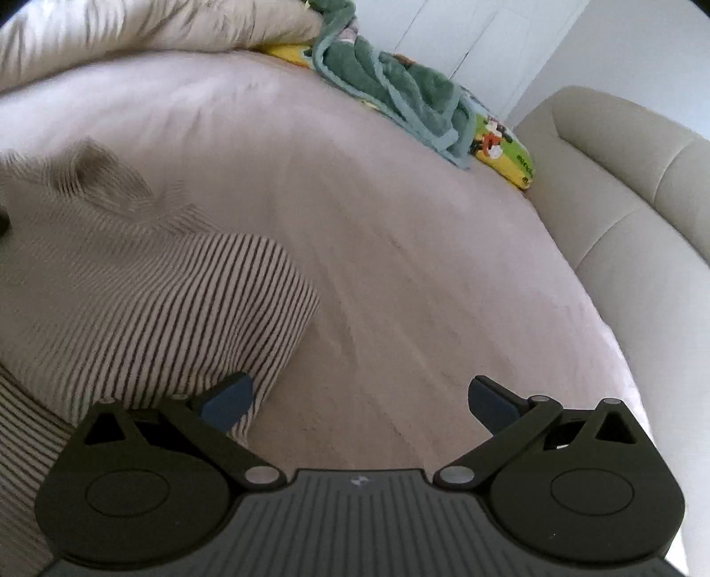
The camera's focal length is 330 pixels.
Q: At which pixel can you see a green towel, and how far away, in centimetres?
A: (391, 89), 68.2 centimeters
Q: Between the spot at pixel (435, 515) and the spot at pixel (315, 247), how much farther out is the latter in centimetres? Just the number.
A: 18.7
